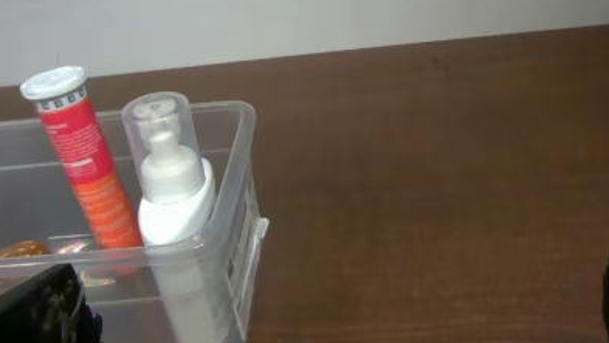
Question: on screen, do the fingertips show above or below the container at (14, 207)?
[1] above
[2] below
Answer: [2]

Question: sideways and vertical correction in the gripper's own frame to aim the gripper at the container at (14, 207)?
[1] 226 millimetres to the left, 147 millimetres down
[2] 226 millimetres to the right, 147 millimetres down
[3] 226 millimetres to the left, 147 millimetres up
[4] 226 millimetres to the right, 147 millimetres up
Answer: [1]

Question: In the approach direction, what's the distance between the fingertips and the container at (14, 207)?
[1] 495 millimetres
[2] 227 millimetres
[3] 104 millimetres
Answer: [2]

